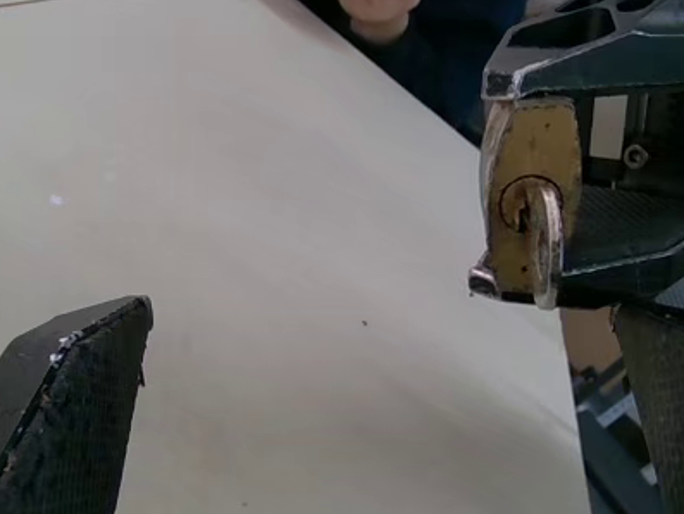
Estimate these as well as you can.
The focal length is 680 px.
What's the camera's distance to the point at (316,418) in centimeters?
25.0 cm
Do you think the key or the point at (621,150) is closer to the camera? If something is missing from the image, reply "n/a".
the key
So how far away from us is the point at (540,397) in this picture in centimeters?
38.6 cm
Does the photo show a padlock?
yes
